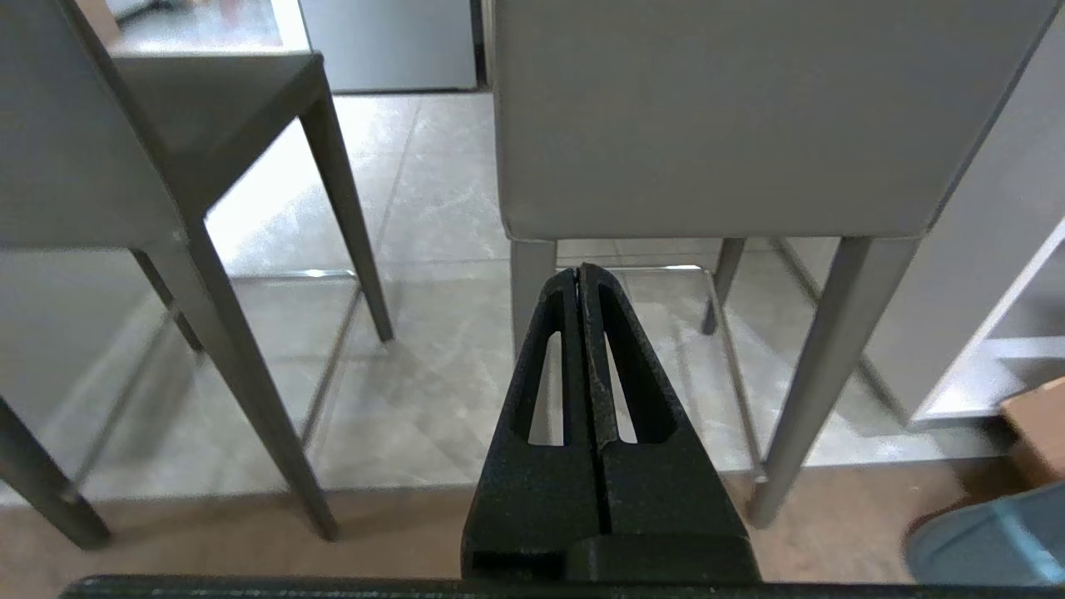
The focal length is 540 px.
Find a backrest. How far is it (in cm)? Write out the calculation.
Pixel: (708, 117)
Endpoints: (497, 119), (993, 119)
Apparent span = 993 - 497 = 496 px
Actual span ~ 36.4 cm
Depth = focal length * actual span / apparent span = 540 * 36.4 / 496 = 39.6 cm
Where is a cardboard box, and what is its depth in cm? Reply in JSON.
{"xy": [1033, 410], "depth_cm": 76.2}
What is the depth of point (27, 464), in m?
0.668
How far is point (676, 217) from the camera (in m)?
0.448
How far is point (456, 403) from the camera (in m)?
0.981
